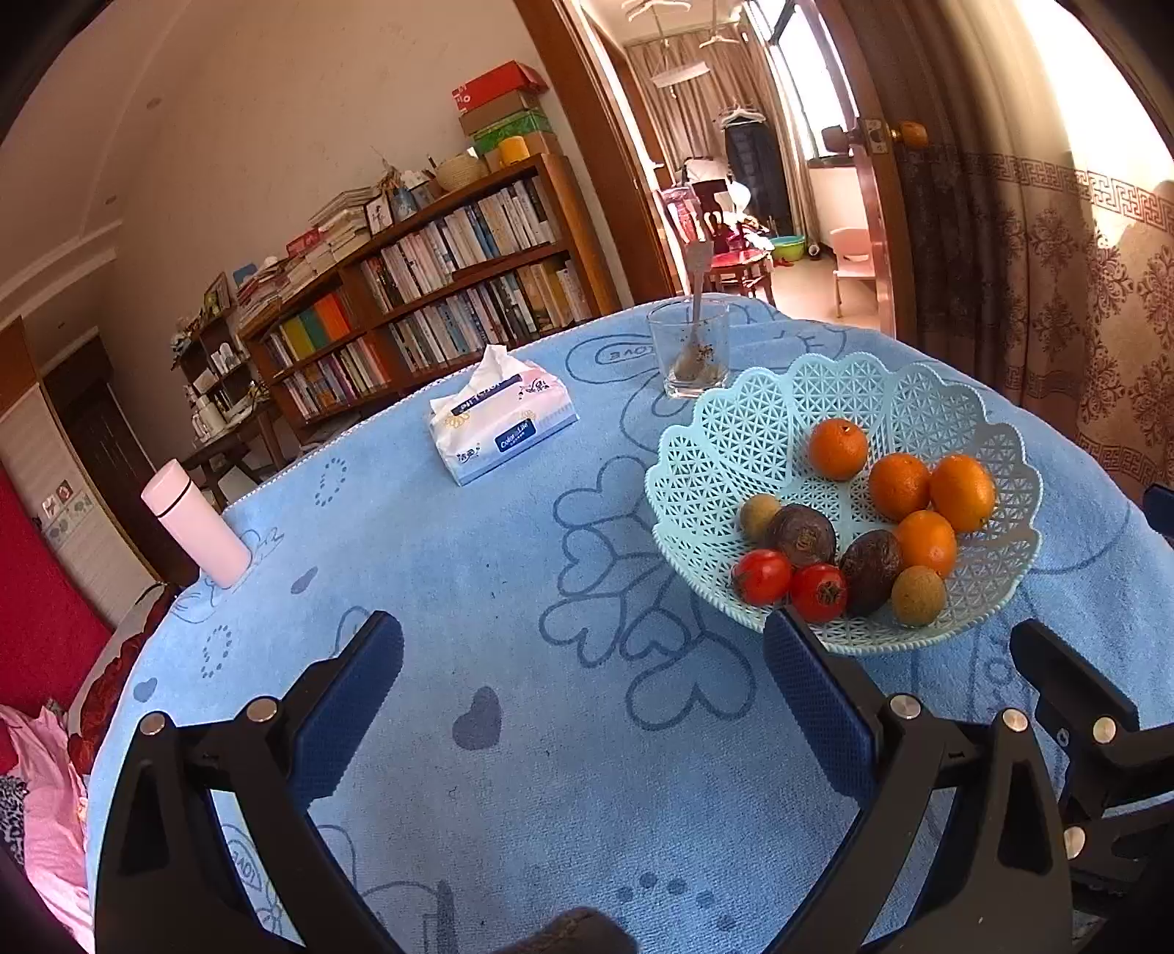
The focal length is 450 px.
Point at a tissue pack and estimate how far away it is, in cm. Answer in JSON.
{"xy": [511, 402], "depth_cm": 39.1}
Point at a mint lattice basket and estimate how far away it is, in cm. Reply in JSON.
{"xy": [743, 445], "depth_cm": 27.8}
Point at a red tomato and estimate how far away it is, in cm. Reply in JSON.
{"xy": [817, 588], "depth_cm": 17.3}
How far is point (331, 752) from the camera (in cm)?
6.5
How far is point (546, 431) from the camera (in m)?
0.406
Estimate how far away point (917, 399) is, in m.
0.227
